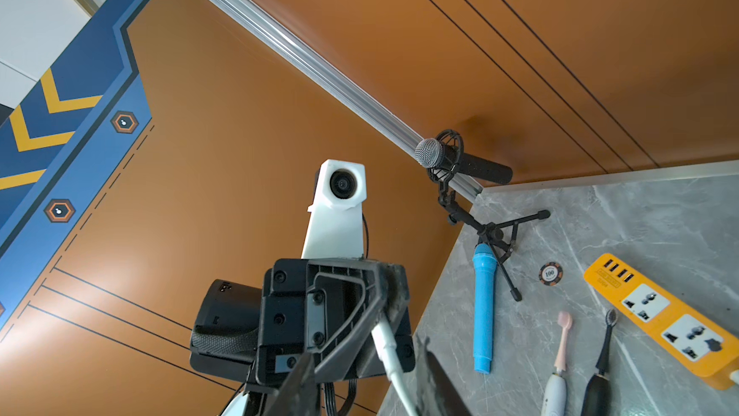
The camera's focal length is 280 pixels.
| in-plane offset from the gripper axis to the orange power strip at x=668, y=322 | right by 33.2 centimetres and down by 16.2 centimetres |
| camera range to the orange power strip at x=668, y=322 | 31.4 centimetres |
